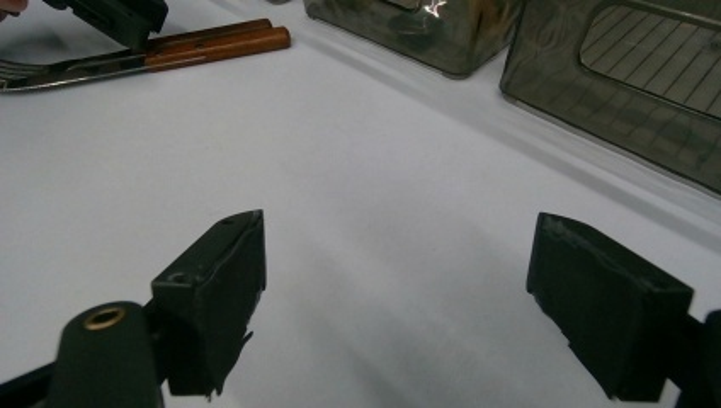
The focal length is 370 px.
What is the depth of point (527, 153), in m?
0.180
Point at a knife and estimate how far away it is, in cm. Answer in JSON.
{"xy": [250, 38], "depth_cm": 25.1}
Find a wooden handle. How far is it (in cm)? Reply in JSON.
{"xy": [206, 46], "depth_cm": 24.8}
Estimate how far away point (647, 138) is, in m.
0.165
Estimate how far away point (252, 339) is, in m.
0.133
